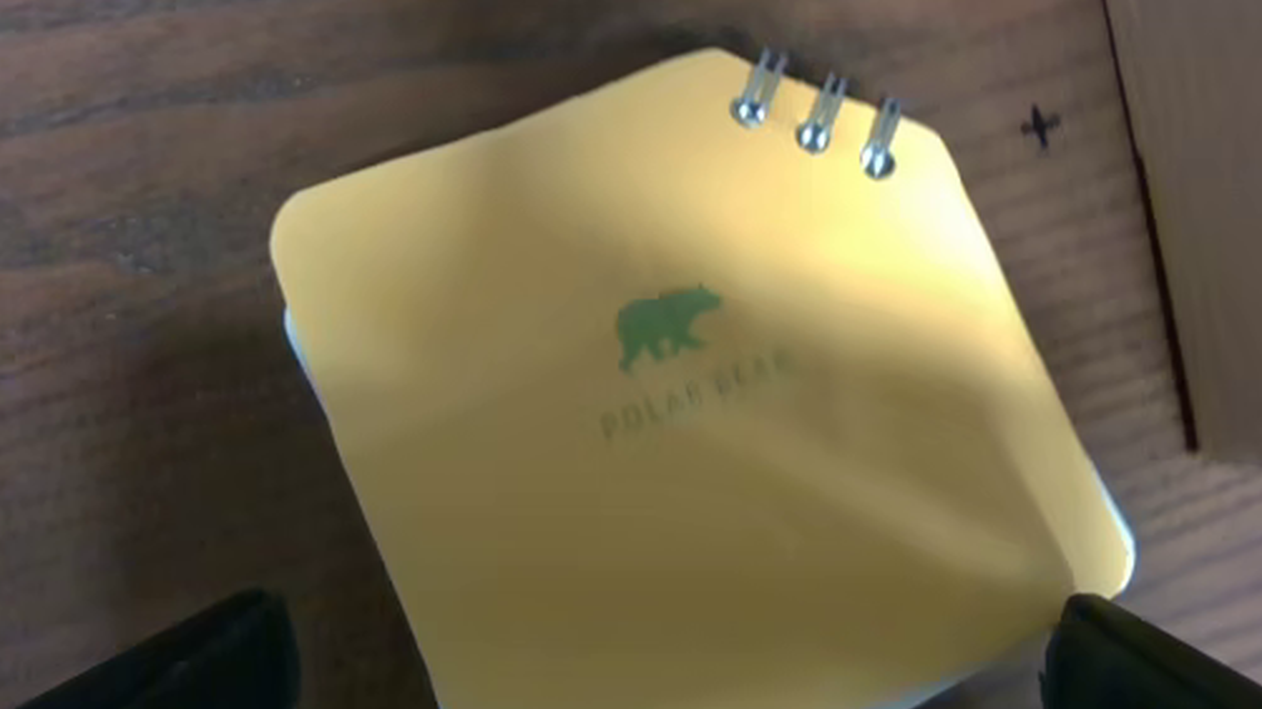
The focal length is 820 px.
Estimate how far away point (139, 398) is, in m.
0.11
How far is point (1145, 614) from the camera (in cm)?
11.1
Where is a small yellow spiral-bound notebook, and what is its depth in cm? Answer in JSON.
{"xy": [735, 499], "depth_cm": 10.6}
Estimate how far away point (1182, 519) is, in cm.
11.3
